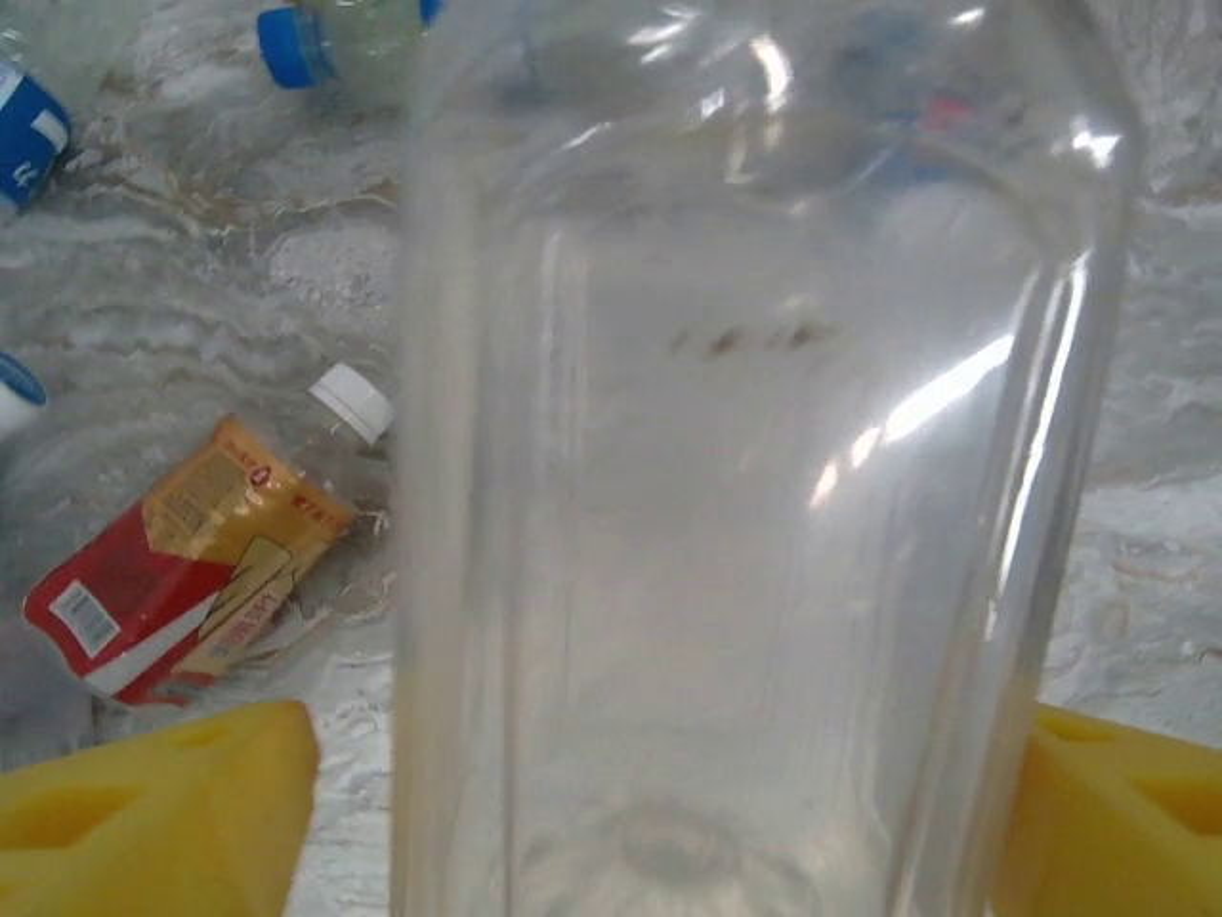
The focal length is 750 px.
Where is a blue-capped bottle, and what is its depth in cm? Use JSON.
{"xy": [358, 42], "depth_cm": 30.9}
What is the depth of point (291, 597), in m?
0.296
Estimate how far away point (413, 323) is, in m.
0.321
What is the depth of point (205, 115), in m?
0.339
